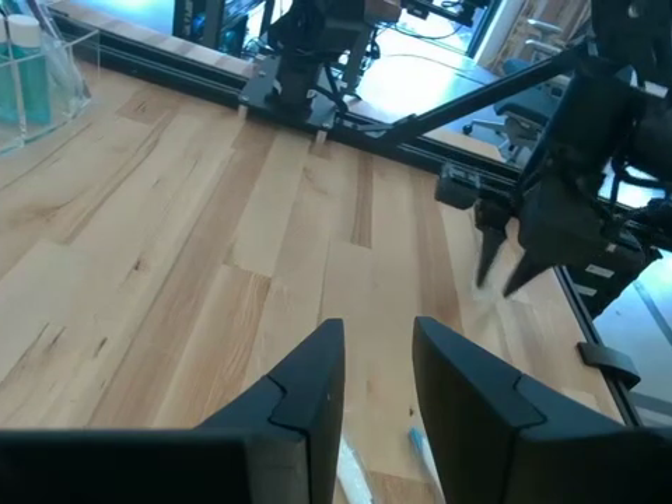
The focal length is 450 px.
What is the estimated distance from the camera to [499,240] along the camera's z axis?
0.407 m

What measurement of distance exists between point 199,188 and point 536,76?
0.416m

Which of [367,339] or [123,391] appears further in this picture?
[367,339]

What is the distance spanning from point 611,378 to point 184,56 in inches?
25.67

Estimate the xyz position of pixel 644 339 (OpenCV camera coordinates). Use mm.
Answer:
(1380, 391, 1986)

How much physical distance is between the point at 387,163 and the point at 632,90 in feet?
1.097

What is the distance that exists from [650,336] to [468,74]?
260.0cm

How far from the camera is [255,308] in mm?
353

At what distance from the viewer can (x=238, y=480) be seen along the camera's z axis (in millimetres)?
35

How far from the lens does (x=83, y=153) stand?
1.429 ft

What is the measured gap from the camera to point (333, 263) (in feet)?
1.390

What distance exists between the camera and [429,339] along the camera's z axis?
0.091 meters

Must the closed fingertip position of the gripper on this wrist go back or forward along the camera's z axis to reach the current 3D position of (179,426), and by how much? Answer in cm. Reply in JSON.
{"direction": "forward", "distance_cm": 15.8}

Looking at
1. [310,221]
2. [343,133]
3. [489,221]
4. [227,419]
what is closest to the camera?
[227,419]

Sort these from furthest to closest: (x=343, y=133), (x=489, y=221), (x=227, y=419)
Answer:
(x=343, y=133), (x=489, y=221), (x=227, y=419)

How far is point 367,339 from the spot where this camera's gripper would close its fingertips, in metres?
0.261

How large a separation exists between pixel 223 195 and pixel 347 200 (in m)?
0.139

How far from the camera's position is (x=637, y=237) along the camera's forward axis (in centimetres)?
67.9

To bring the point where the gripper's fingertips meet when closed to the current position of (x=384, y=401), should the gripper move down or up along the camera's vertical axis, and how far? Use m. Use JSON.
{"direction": "down", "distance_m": 0.087}

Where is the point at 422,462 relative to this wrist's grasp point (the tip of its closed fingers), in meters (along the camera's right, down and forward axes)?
(0.045, 0.119, 0.186)

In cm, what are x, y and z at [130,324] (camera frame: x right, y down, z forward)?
(-14.0, 4.9, 31.0)

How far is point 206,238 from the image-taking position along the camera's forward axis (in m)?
0.397

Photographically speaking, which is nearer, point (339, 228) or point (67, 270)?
point (67, 270)

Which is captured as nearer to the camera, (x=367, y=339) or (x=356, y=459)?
(x=356, y=459)

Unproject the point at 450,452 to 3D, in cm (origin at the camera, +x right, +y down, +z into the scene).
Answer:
(2.1, 3.6, 8.1)

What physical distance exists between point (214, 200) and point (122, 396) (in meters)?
0.220

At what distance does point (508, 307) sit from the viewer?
1.485 feet
